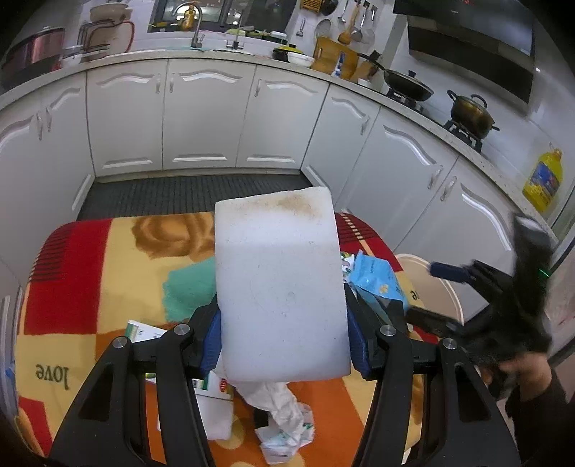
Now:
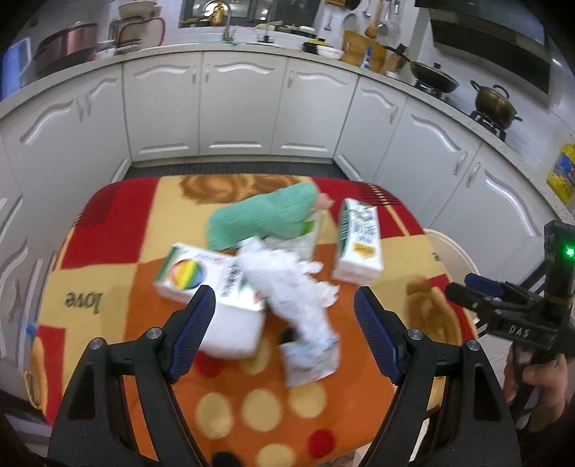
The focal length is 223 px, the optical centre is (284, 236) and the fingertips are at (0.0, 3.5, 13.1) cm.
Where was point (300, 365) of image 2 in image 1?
[278, 452]
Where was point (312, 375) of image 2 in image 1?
[290, 456]
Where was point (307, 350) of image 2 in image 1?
[283, 439]
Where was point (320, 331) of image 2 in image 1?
[294, 420]
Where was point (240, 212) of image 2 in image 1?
[197, 280]
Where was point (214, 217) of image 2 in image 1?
[170, 283]
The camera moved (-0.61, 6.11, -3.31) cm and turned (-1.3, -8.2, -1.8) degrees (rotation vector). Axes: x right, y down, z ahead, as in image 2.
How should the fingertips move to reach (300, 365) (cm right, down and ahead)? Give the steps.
In image 1: (278, 452)
Lens distortion: too large to triangulate
Depth ≈ 14.0 cm
Right of the camera ≈ 1.2 cm
Down from the camera ≈ 9.3 cm
From the fingertips = (right, down, depth) - fingertips = (1.2, 9.3, 14.0) - (0.0, 3.5, 13.1) = (1.2, 5.8, 0.9) cm
Is that point where the fingertips would close? no
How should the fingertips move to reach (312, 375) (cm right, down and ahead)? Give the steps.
In image 1: (290, 456)
Lens distortion: too large to triangulate
Depth ≈ 15.0 cm
Right of the camera ≈ 2.2 cm
Down from the camera ≈ 11.0 cm
From the fingertips = (right, down, depth) - fingertips = (2.2, 11.0, 15.0) - (0.0, 3.5, 13.1) = (2.2, 7.5, 1.9) cm
Is that point where the fingertips would close? no
